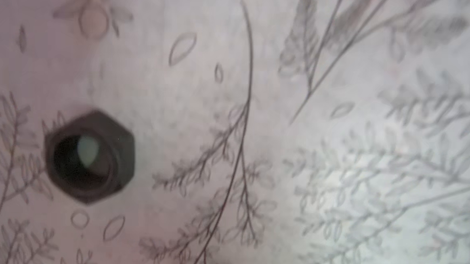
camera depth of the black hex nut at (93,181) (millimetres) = 74
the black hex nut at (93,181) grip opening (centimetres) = 2.4
